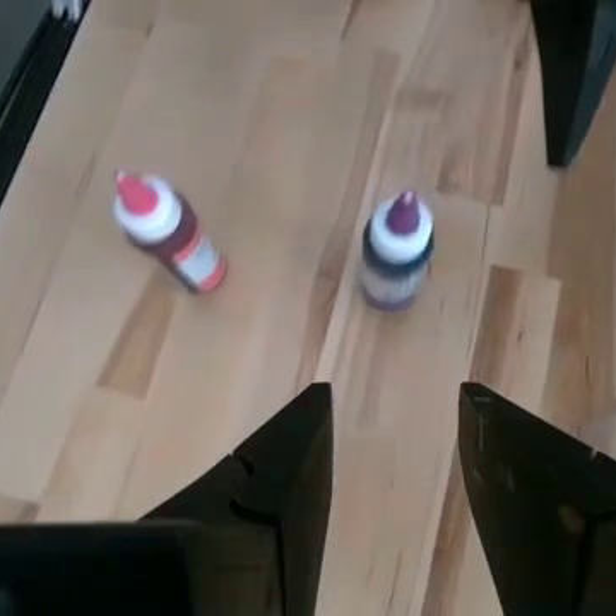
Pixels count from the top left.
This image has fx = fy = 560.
Checking alignment with the red bottle at (154, 214): does the arm go left or right?
left
wrist view, how much up or down to line the jaws with the red bottle at (154, 214)?
0.008 metres up
How much reach is still needed along the approach axis to get level with the red bottle at (154, 214)?
around 0.155 metres
distance gripper fingertips→the purple-capped bottle at (397, 238)?
around 0.147 metres
